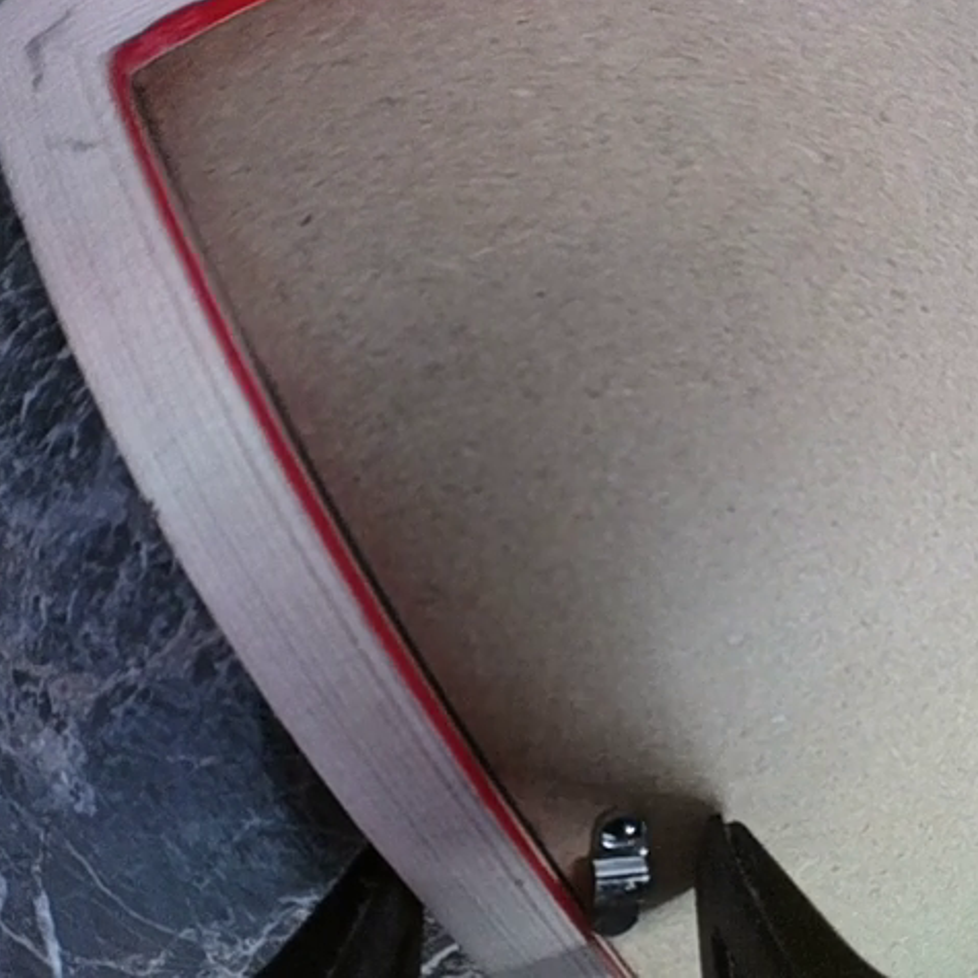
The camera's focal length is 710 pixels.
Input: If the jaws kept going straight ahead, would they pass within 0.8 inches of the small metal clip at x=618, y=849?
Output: Yes.
